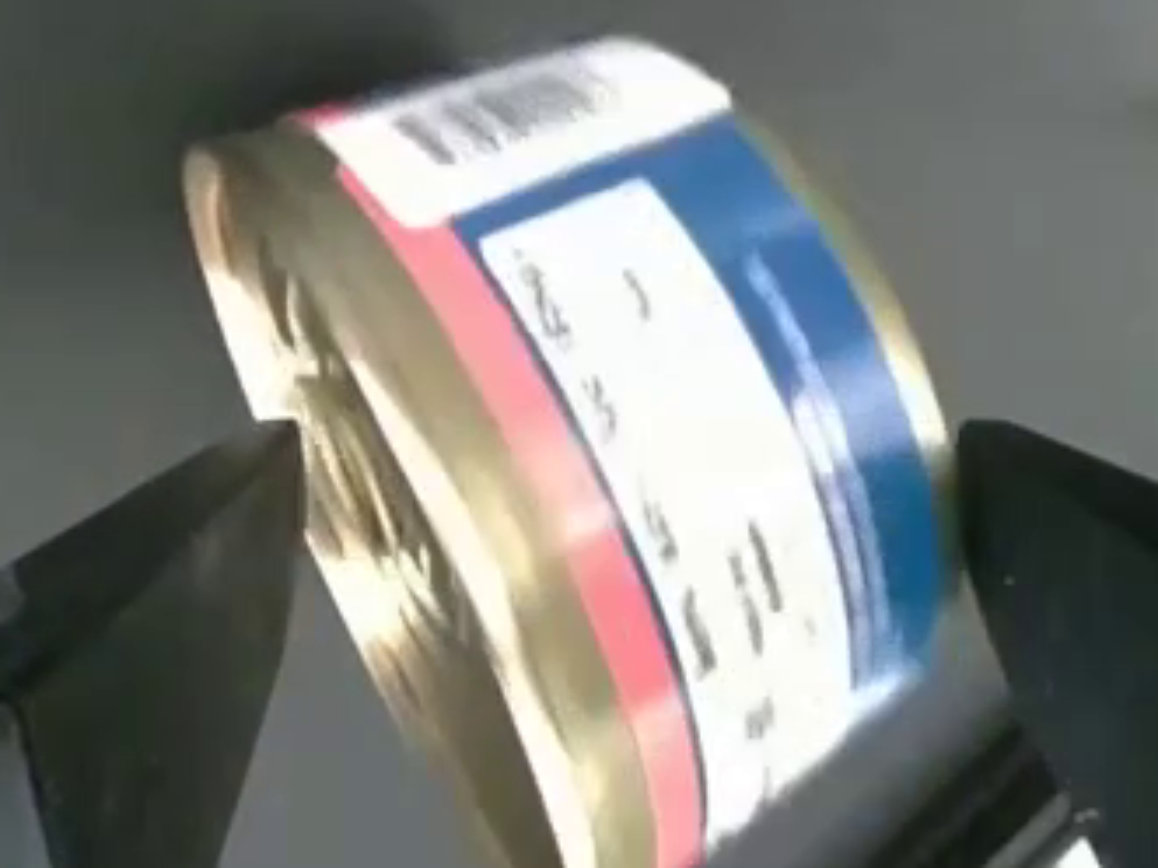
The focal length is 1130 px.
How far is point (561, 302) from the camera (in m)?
0.08
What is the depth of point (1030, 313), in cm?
20.8
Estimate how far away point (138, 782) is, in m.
0.07
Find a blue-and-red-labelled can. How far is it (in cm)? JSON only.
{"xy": [561, 313], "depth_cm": 8.3}
